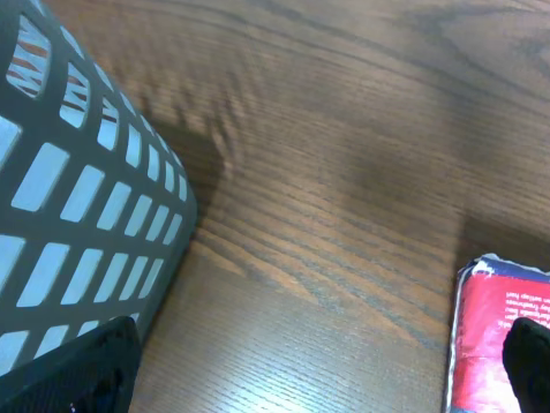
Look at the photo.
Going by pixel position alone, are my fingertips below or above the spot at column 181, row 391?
above
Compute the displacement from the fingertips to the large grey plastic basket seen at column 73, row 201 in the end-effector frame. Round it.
10 cm to the left; 1 cm up; 7 cm forward
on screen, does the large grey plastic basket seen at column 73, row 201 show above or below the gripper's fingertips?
above
